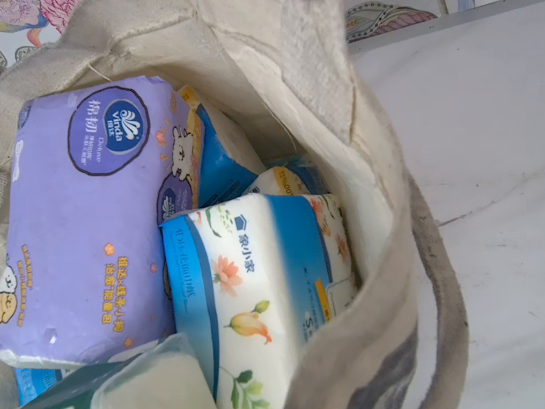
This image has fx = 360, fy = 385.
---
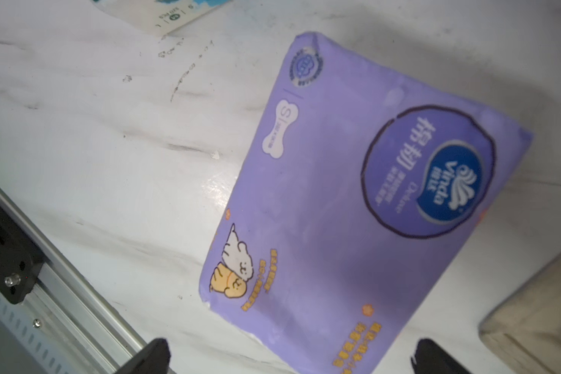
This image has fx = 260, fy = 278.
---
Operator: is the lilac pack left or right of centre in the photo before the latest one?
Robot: left
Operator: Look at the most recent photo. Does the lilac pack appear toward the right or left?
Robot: right
